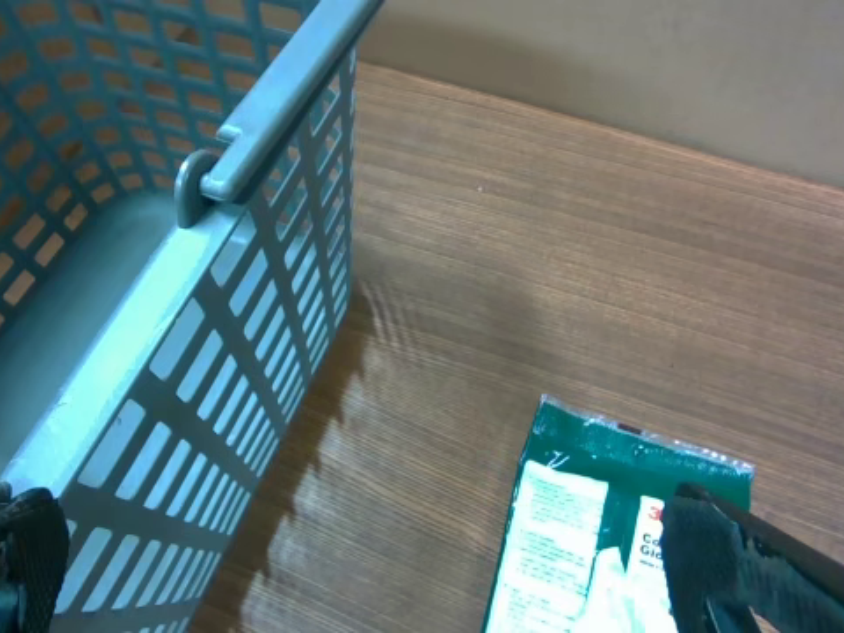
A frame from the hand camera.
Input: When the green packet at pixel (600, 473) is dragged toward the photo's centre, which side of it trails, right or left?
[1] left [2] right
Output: 2
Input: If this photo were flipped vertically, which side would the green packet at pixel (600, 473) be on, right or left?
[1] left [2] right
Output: 2
